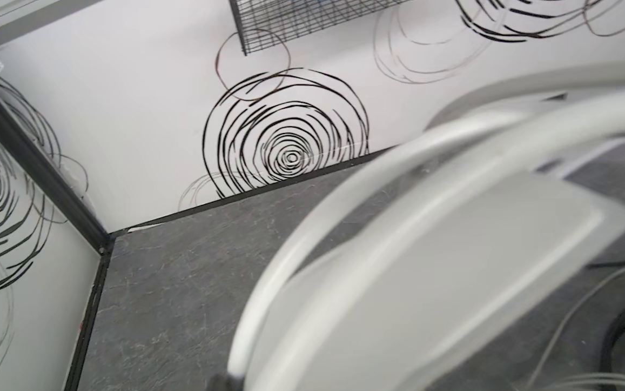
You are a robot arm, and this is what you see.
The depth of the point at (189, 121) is 24.3 inches.
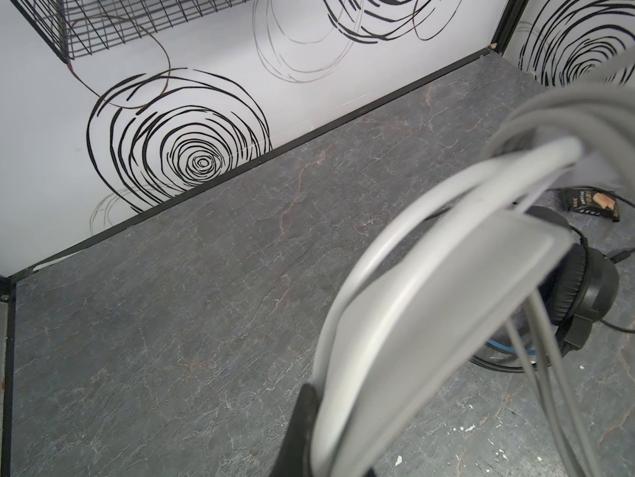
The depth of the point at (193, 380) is 15.3 inches.
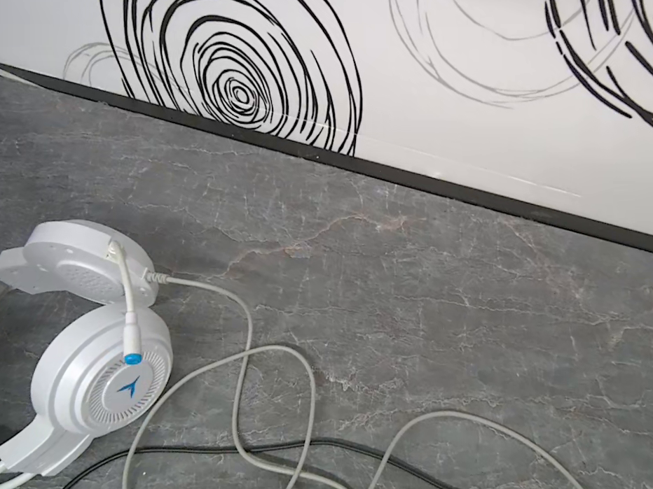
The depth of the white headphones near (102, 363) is 12.2 inches.
